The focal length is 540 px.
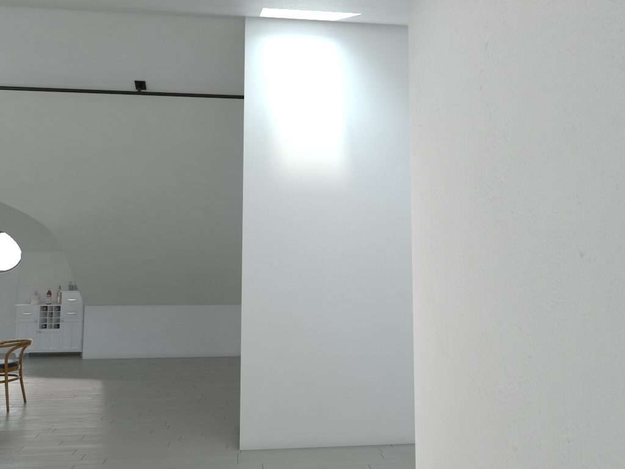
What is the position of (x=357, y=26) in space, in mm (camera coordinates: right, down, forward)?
(427, -1799, 5080)

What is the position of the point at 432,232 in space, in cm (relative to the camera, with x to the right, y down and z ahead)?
(40, 5, 182)

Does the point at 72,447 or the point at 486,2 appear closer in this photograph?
the point at 486,2

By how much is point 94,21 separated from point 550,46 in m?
5.51

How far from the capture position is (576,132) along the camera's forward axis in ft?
3.37

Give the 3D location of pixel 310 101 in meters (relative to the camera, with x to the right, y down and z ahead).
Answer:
(-0.02, -1.07, 4.96)

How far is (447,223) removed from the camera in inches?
66.2

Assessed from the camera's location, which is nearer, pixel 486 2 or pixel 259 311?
pixel 486 2

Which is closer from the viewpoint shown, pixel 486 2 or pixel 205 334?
pixel 486 2

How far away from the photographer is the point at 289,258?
189 inches

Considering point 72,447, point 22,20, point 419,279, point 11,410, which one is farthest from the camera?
point 11,410

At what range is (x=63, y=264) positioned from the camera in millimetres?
10095

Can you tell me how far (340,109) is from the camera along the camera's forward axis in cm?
498

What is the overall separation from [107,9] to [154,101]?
1.48 metres

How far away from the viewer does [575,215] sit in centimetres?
103

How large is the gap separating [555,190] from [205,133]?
605 centimetres

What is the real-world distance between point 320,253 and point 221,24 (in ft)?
8.91

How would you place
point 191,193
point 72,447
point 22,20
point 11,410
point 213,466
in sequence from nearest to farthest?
point 213,466, point 72,447, point 22,20, point 11,410, point 191,193

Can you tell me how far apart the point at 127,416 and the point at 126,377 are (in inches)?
85.0

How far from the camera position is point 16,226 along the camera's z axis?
9.62 metres

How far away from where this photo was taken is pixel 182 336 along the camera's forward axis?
375 inches

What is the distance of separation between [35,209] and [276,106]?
178 inches

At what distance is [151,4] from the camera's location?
3.85 meters
